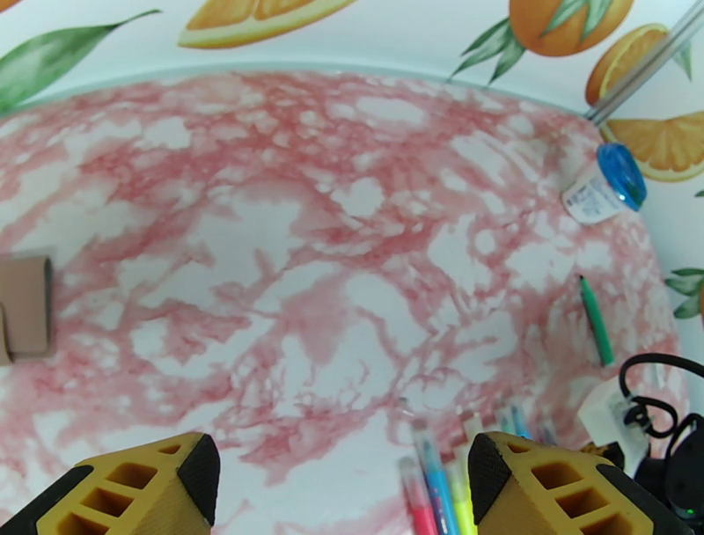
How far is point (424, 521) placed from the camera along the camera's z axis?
0.763 ft

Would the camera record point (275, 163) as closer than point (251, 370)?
No

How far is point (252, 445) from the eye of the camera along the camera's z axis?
9.08 inches

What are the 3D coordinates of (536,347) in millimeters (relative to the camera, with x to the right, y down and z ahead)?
(194, 75, 335)

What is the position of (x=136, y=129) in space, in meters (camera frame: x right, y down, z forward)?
(-0.191, -0.131, 0.282)

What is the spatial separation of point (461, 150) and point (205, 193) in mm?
282

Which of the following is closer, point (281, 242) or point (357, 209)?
point (281, 242)

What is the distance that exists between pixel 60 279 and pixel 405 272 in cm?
28.6

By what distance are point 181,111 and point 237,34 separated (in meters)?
0.111

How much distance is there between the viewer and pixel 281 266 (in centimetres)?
28.3

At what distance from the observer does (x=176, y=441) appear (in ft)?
0.263

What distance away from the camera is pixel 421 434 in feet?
0.883

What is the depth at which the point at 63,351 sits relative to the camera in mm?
206

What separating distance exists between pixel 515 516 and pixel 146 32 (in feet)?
1.437

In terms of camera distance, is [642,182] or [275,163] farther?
[642,182]

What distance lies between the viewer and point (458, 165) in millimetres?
385

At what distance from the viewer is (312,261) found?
29.2cm

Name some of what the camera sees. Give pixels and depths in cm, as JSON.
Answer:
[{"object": "lone green pen", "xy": [596, 321], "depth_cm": 36.9}]
